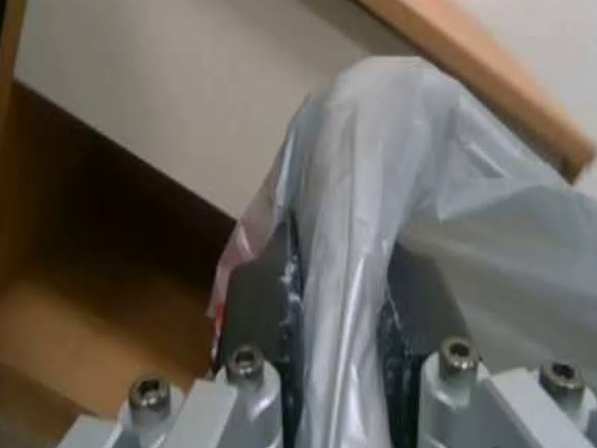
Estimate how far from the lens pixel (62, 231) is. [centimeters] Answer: 58.4 cm
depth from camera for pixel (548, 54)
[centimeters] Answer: 65.1 cm
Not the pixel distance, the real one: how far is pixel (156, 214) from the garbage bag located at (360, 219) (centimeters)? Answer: 61.7 cm
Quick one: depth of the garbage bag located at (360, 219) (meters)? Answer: 0.119 m
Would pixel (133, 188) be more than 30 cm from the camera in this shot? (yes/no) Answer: Yes
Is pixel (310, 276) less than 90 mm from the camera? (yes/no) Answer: No
